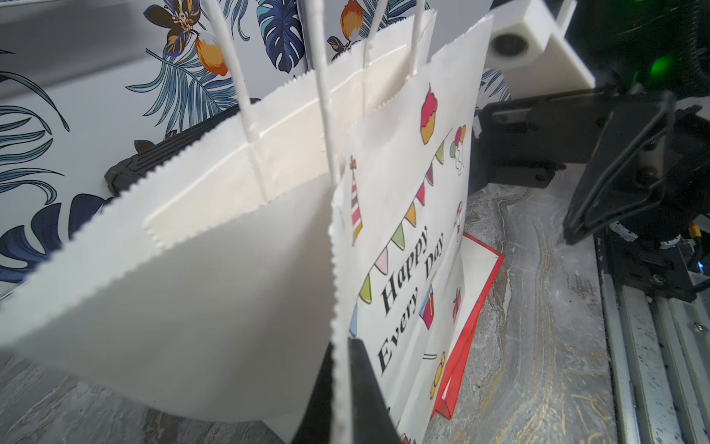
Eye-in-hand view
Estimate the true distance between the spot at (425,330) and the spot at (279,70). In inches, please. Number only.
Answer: 30.8
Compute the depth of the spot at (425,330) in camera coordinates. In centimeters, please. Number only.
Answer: 18.1
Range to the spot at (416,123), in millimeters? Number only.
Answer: 120
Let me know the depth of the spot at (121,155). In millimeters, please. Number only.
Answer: 465
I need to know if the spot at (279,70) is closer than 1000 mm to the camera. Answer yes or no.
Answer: yes
